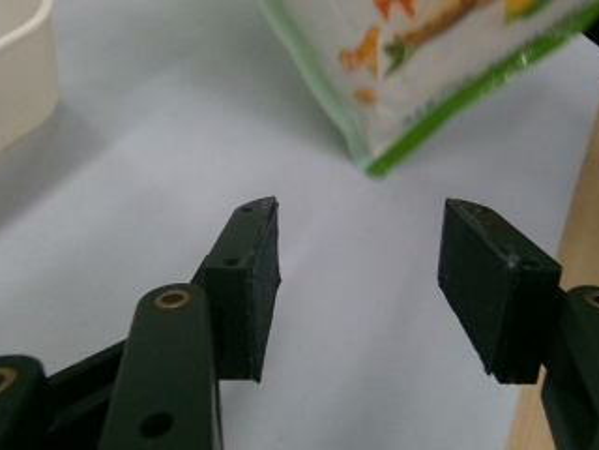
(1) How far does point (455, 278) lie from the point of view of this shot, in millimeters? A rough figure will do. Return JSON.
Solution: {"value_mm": 95}
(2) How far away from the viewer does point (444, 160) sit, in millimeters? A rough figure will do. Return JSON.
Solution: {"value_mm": 224}
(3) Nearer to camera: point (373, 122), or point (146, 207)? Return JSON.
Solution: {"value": "point (146, 207)"}
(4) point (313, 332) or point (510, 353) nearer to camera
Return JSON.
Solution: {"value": "point (510, 353)"}
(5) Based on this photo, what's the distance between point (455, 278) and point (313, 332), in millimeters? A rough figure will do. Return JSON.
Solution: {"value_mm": 80}
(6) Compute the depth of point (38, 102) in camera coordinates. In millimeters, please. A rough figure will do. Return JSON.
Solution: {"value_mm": 156}
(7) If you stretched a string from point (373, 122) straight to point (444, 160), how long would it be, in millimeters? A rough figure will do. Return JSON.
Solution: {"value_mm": 56}
